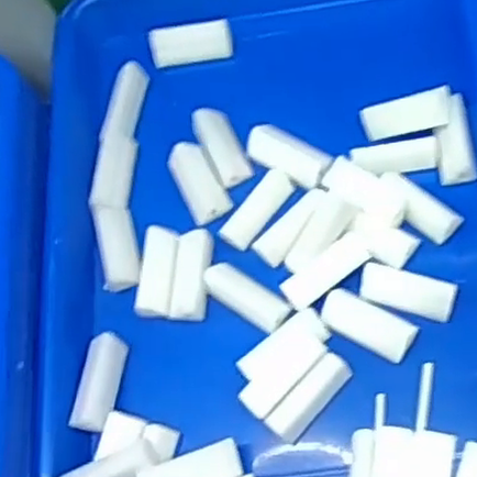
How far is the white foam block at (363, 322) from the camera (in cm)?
36.7
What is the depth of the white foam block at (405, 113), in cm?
40.0
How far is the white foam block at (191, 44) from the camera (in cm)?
44.3
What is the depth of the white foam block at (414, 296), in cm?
36.7
